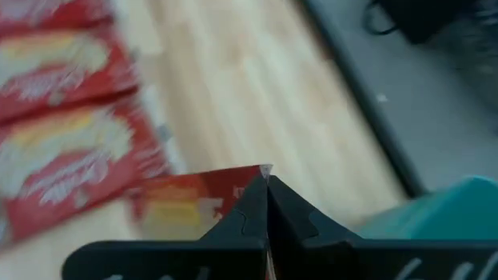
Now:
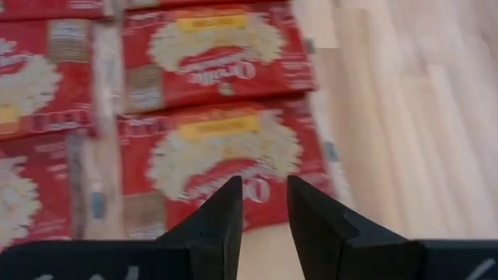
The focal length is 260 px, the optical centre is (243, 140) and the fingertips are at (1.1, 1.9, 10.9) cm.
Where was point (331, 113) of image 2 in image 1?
[162, 102]
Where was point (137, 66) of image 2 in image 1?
out of view
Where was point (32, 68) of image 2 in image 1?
out of view
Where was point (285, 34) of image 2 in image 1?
[108, 48]
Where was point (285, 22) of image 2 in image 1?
[108, 40]
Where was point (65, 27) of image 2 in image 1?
out of view
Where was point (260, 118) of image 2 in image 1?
[91, 116]
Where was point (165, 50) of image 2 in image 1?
out of view
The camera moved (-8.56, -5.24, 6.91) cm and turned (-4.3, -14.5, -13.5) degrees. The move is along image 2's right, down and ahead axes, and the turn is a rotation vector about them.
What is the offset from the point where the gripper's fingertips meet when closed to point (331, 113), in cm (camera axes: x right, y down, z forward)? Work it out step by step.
Same point in image 1: (162, 102)
Lens distortion: small
With the camera's turn undone = (162, 102) rotated by (4.3, 14.5, 13.5) degrees = (242, 74)
Disparity in x = 242 − 331 = -89 px
Pixels from centre = 242 − 243 = -1 px
Depth = (focal length × move right − pixels from centre × move ahead) ÷ disparity = (260 × (-8.56) − (-1) × 6.91) ÷ (-89) = (-2225.6 − (-6.91)) ÷ (-89) = -2218.69 ÷ (-89) = 24.9 cm
Right of the camera = (x − centre x) × depth ÷ focal length = (331 − 243) × 24.9 ÷ 260 = 8.4 cm
Down from the camera = (y − centre y) × depth ÷ focal length = (113 − 140) × 24.9 ÷ 260 = -2.6 cm
From the fingertips = (right, down, depth) − fingertips = (8.4, -2.6, 24.9) − (1.1, 1.9, 10.9) = (7.3, -4.5, 14.0) cm
Between the fingers? no
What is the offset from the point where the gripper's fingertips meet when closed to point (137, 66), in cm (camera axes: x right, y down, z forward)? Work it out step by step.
Same point in image 1: out of view, so can't triangulate
Depth by eye ≈ 21.3 cm
Right of the camera = (x − centre x) × depth ÷ focal length = (137 − 243) × 21.3 ÷ 260 = -8.7 cm
Down from the camera = (y − centre y) × depth ÷ focal length = (66 − 140) × 21.3 ÷ 260 = -6.1 cm
From the fingertips = (right, down, depth) − fingertips = (-8.7, -6.1, 21.3) − (1.1, 1.9, 10.9) = (-9.8, -8.0, 10.4) cm
Between the fingers? no
